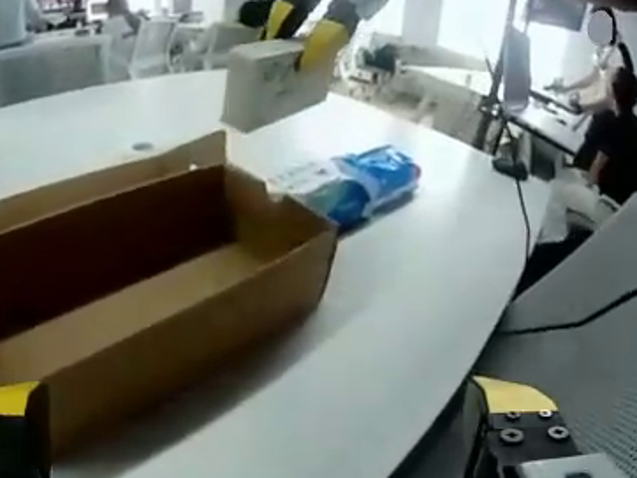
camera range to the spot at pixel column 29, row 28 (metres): 1.780
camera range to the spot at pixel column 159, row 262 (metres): 0.357
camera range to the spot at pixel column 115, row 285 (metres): 0.321
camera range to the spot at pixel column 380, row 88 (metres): 4.461
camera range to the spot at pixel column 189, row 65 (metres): 2.829
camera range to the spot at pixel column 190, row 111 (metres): 0.795
